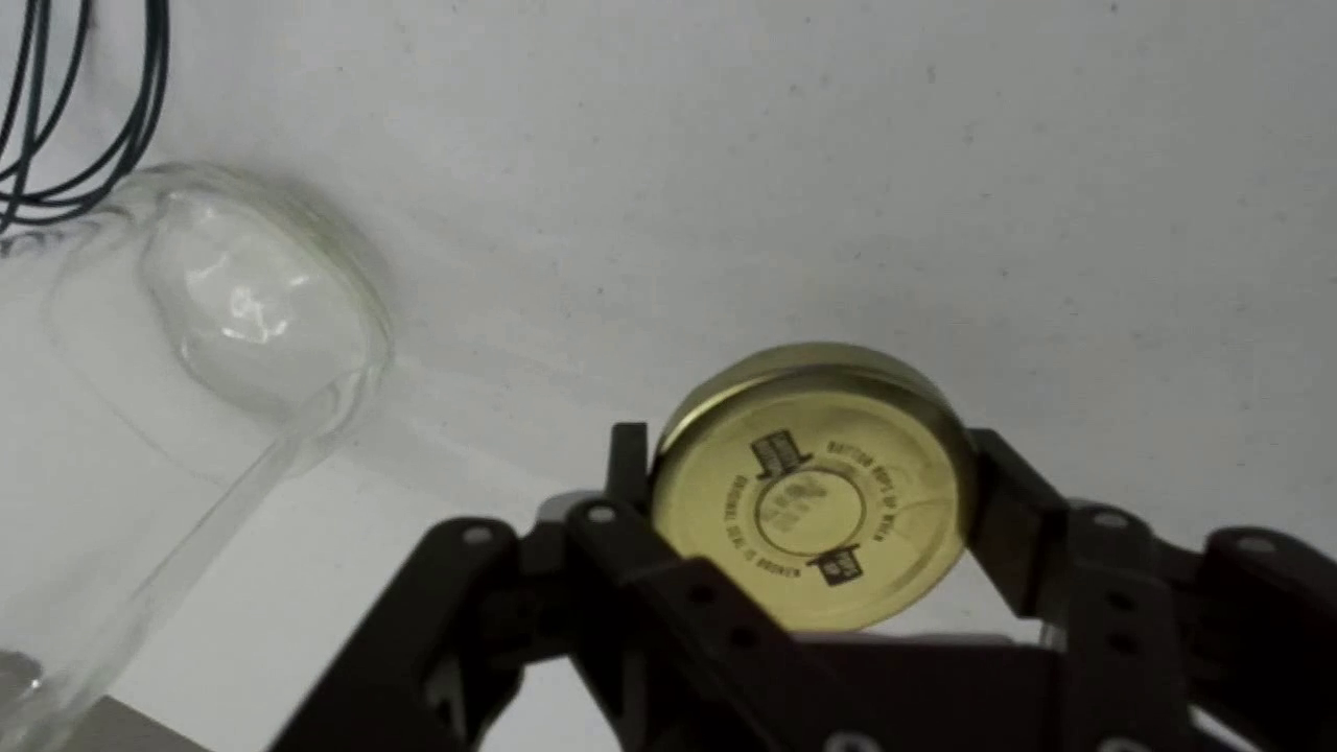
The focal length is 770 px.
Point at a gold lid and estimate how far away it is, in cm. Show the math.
Position in the image: (815, 463)
Edges: (695, 389), (949, 568)
Span in pixels = sqrt((949 - 695)^2 + (568 - 389)^2) = 311 px
Actual span: about 6.2 cm
Distance from the camera = focal length * actual span / span in pixels = 770 * 6.2 / 311 = 15.4 cm
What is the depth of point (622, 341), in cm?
21.6
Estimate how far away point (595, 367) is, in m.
0.22
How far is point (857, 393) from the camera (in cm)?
13.9
